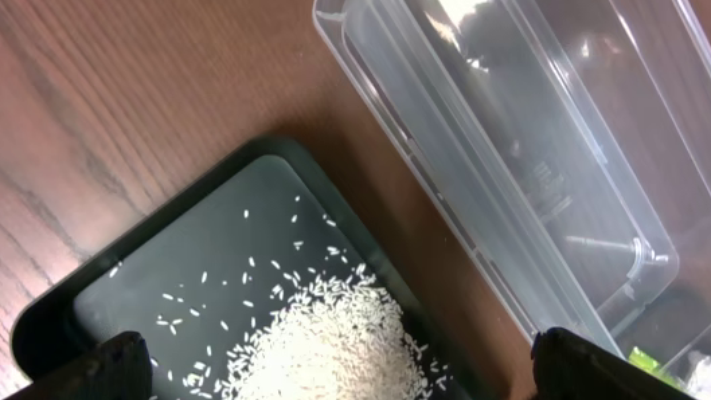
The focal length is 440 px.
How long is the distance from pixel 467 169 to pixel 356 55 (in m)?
0.109

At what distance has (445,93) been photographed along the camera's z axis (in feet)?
0.671

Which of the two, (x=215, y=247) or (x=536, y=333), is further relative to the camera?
(x=536, y=333)

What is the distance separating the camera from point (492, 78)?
0.316m

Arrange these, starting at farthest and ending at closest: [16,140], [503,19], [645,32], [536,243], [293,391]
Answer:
[645,32], [503,19], [293,391], [16,140], [536,243]

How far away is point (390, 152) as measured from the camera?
302mm

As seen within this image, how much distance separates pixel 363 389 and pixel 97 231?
204mm

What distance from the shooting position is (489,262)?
321 millimetres

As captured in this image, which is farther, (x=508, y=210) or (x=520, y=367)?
(x=520, y=367)

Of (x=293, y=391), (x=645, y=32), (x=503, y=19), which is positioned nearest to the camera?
(x=293, y=391)

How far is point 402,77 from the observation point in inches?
10.01

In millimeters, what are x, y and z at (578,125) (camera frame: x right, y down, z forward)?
(169, -57, 336)

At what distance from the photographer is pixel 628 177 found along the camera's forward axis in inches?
13.75

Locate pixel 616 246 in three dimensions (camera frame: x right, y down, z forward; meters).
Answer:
(0.204, 0.036, 0.348)

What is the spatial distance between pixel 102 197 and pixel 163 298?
7.3 cm

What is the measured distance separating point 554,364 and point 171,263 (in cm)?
24.0

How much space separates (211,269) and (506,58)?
252mm

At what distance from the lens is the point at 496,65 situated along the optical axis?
316mm

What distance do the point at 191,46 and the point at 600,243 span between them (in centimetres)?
32.9

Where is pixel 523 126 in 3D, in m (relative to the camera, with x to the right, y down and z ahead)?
(0.123, -0.054, 0.324)

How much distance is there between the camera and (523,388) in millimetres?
336

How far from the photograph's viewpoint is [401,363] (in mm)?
311

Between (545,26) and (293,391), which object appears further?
(545,26)
